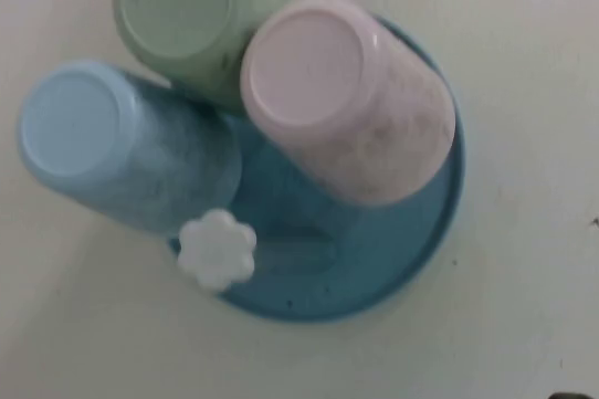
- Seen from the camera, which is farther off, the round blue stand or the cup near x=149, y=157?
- The round blue stand.
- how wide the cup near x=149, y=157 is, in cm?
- About 6.0 centimeters.
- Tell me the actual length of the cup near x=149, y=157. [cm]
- About 10.6 centimeters.
